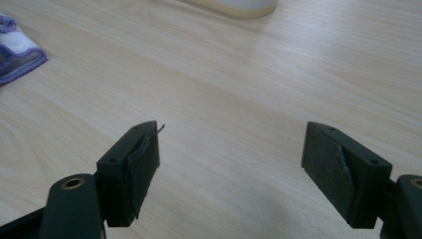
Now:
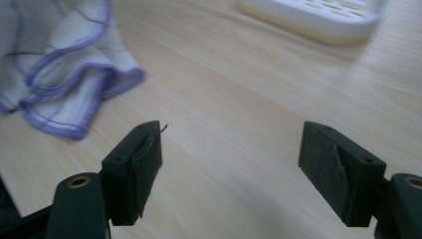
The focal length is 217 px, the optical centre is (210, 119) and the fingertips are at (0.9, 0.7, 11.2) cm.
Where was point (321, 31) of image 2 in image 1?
[229, 4]
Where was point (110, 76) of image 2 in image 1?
[3, 59]
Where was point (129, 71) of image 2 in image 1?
[26, 52]
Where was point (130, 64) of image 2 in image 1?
[26, 44]
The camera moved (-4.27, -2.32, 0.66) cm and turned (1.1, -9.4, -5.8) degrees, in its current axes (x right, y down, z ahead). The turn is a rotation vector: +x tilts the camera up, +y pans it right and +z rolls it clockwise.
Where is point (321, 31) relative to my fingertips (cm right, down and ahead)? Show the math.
Same point in image 1: (229, 4)
Lens distortion: small
With the camera's turn undone = (229, 4) rotated by (-1.1, 9.4, 5.8) degrees = (277, 10)
Parallax in x = 277 − 321 = -44 px
Pixels from centre = 277 − 210 = 67 px
Depth = (focal length × move right − pixels from centre × move ahead) ÷ parallax = (217 × (-4.27) − 67 × 0.66) ÷ (-44) = (-926.59 − 44.22) ÷ (-44) = -970.81 ÷ (-44) = 22.1 cm
Right of the camera ≈ 11.4 cm
Down from the camera ≈ -9.1 cm
From the fingertips = (right, down, depth) − fingertips = (11.4, -9.1, 22.1) − (0.9, 0.7, 11.2) = (10.5, -9.8, 10.9) cm
If I closed now, would that point be between the fingertips? no
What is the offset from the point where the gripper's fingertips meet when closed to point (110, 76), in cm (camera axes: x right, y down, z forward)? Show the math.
Same point in image 1: (3, 59)
Lens distortion: small
With the camera's turn undone = (3, 59) rotated by (-1.1, 9.4, 5.8) degrees = (69, 54)
Parallax in x = 69 − 110 = -41 px
Pixels from centre = 69 − 210 = -141 px
Depth = (focal length × move right − pixels from centre × move ahead) ÷ parallax = (217 × (-4.27) − (-141) × 0.66) ÷ (-41) = (-926.59 − (-93.06)) ÷ (-41) = -833.53 ÷ (-41) = 20.3 cm
Right of the camera = (x − centre x) × depth ÷ focal length = (110 − 210) × 20.3 ÷ 217 = -9.4 cm
Down from the camera = (y − centre y) × depth ÷ focal length = (76 − 119) × 20.3 ÷ 217 = -4.0 cm
From the fingertips = (right, down, depth) − fingertips = (-9.4, -4.0, 20.3) − (0.9, 0.7, 11.2) = (-10.3, -4.7, 9.1) cm
If I closed now, would that point be between the fingertips? no
